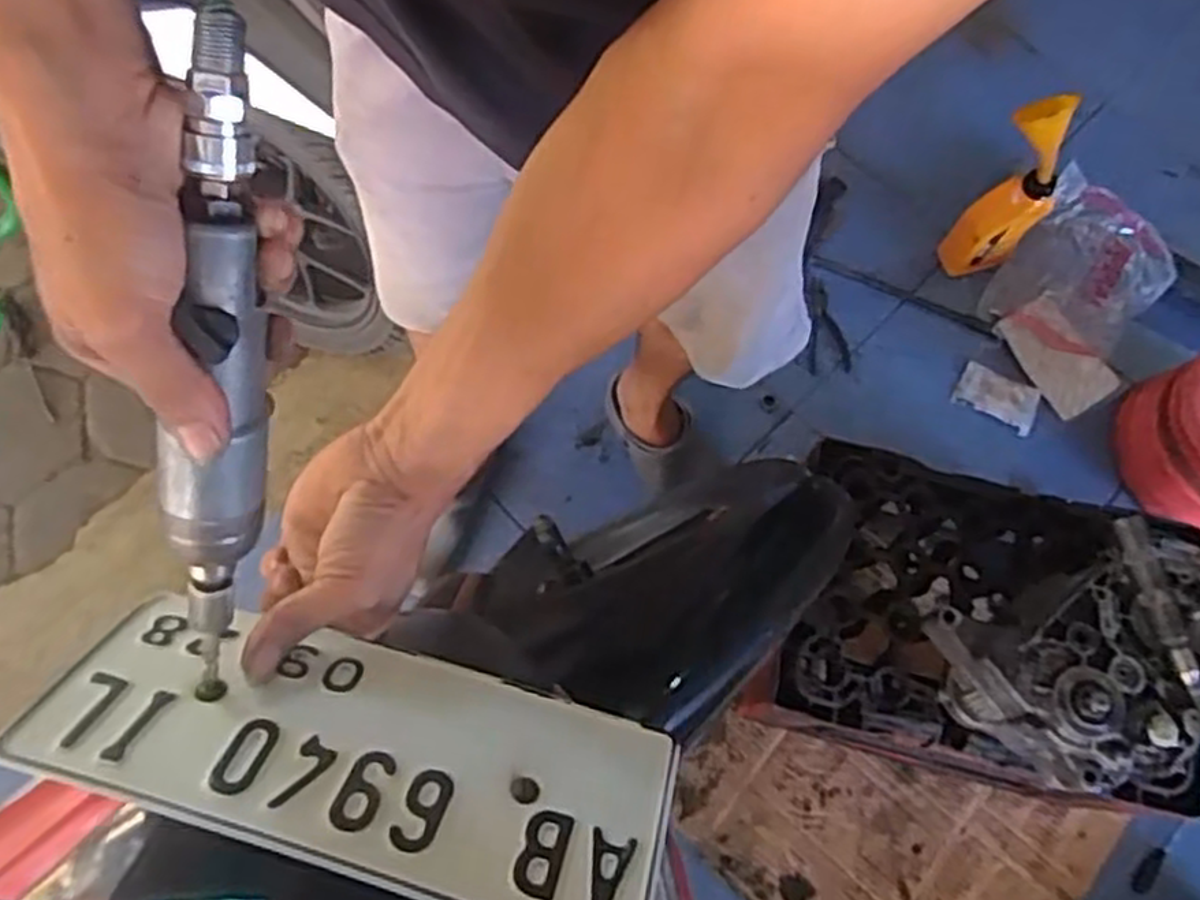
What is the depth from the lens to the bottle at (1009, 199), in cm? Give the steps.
Edge pixels: (1071, 93), (964, 276)
Physical size across the line of sight ≈ 30.1 cm
Size in the image = sqrt((1071 - 964)^2 + (276 - 93)^2) = 212 px
Focal length ≈ 930 px
Distance from the camera = focal length * physical size / size in the image = 930 * 30.1 / 212 = 132.0 cm
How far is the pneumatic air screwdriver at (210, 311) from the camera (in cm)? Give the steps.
Edge pixels: (214, 6), (210, 701)
Physical size across the line of sight ≈ 26.1 cm
Size in the image = sqrt((214 - 210)^2 + (701 - 6)^2) = 695 px
Distance from the camera = focal length * physical size / size in the image = 930 * 26.1 / 695 = 34.9 cm
